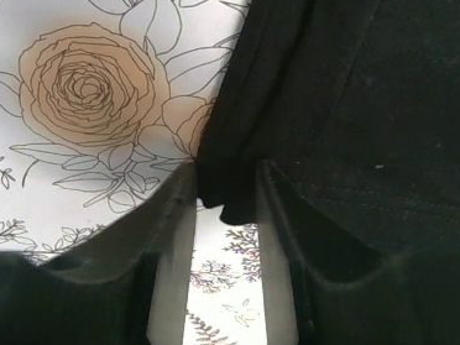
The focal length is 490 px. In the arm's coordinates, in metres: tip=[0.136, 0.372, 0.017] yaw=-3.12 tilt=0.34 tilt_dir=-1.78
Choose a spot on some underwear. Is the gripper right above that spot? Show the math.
Underwear: pixel (428, 19)
Going straight down, the gripper lands at: (225, 167)
Error right in the picture ≈ 0.055 m
Error up in the picture ≈ 0.048 m
Picture right, in the arm's axes = (cos(yaw), sin(yaw)) = (cos(-3.12), sin(-3.12)) = (-1.000, -0.022)
Picture up, in the arm's axes = (-sin(yaw), cos(yaw)) = (0.022, -1.000)
Move = error right · picture right + error up · picture up = 0.055 · (-1.000, -0.022) + 0.048 · (0.022, -1.000) = (-0.054, -0.049) m
New position = tip + move = (0.136, 0.372) + (-0.054, -0.049) = (0.082, 0.323) m
Length of the move = √((-0.054)² + (-0.049)²) = 0.073 m
Lined up (within 0.02 m)? 0.073 ≥ 0.02, so no
